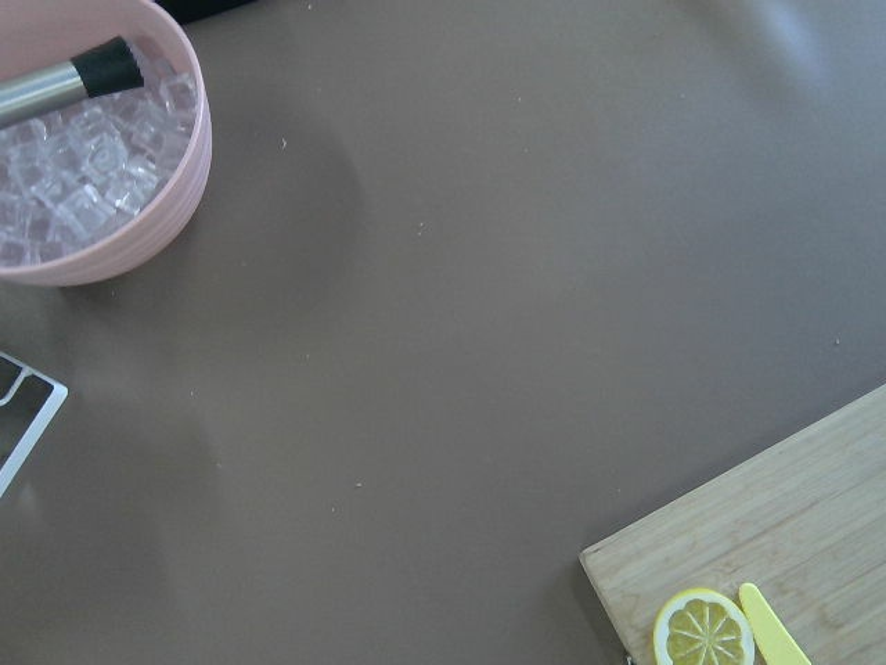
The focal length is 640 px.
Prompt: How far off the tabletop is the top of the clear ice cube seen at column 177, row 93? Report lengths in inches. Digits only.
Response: 4

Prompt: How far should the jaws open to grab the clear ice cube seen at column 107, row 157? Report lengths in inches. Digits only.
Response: 1

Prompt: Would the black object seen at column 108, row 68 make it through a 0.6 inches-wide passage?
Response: No

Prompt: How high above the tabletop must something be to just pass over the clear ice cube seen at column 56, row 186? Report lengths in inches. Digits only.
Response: 3

